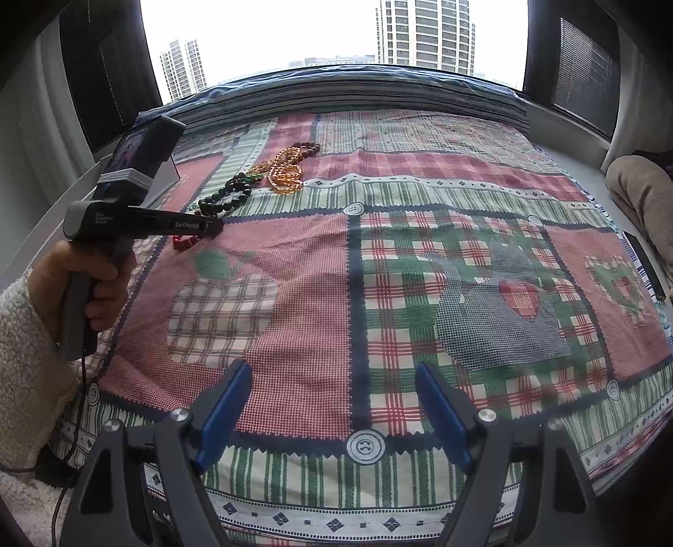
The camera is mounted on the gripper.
Is the surface at (205, 127) farther from the camera than the surface at (214, 417), or is it the other way around?
Of the surface at (205, 127) and the surface at (214, 417), the one with the larger depth is the surface at (205, 127).
Now determine: the surface at (499, 261) or the surface at (147, 190), which is farther from the camera?
Of the pair the surface at (499, 261) and the surface at (147, 190), the one farther out is the surface at (499, 261).
Tell me how far into the scene the surface at (489, 353) sits, measured from the camera.
The surface at (489, 353) appears at a camera distance of 16.3 cm.
